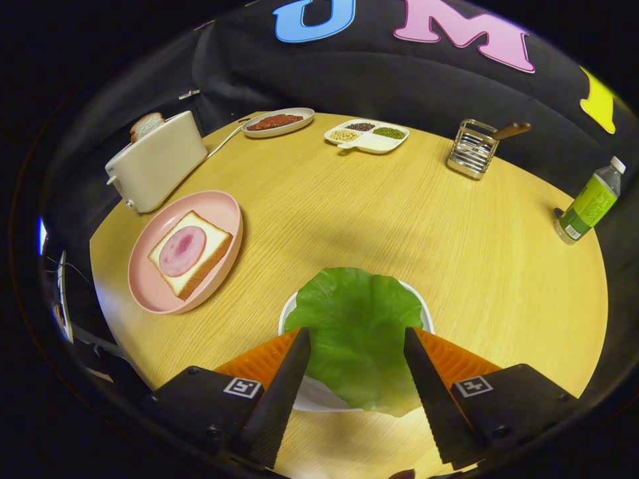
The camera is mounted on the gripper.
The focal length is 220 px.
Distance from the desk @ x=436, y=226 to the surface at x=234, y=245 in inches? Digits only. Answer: 9.9
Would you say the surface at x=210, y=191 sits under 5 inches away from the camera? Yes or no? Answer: No.
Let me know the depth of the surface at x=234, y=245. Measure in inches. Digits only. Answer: 9.6
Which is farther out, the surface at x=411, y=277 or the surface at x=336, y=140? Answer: surface at x=336, y=140
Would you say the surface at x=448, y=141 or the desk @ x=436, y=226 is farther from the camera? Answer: surface at x=448, y=141
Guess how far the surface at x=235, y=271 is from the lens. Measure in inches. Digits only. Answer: 10.2
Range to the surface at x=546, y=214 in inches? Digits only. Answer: 9.0
